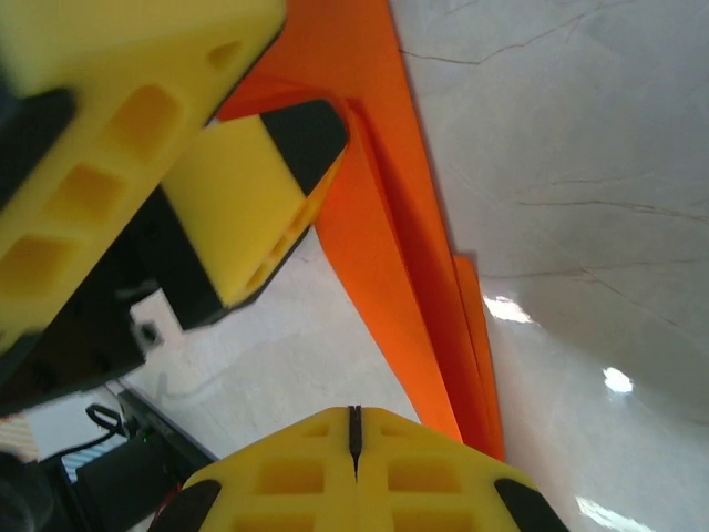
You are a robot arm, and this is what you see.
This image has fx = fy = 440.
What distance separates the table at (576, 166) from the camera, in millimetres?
87 millimetres
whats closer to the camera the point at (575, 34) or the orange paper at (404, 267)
the point at (575, 34)
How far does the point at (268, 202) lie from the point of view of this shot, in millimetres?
126 millimetres
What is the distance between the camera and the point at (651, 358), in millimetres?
88 millimetres
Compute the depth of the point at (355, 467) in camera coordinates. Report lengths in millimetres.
65 millimetres
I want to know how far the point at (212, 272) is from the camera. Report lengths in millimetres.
129 millimetres
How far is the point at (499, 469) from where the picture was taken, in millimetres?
64 millimetres
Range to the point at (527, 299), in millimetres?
103 millimetres
